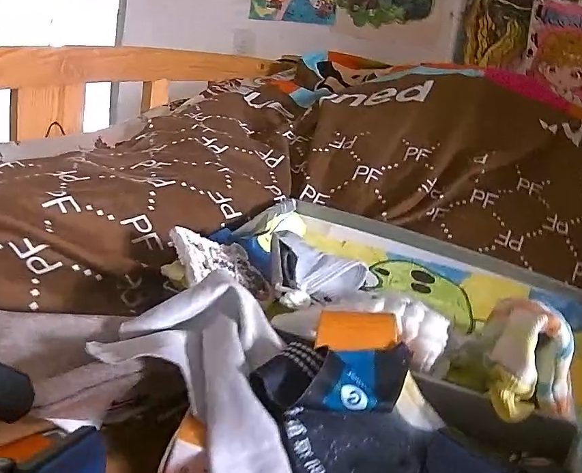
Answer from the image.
- Which of point (x=252, y=438) and point (x=242, y=144) is the camera farther from?
- Point (x=242, y=144).
- So how far is point (x=432, y=264) from the dark navy sock at (x=350, y=448)?
- 13.4 inches.
- Please tell me the depth of point (x=15, y=26) as seen from the camera.
- 69.9 inches.
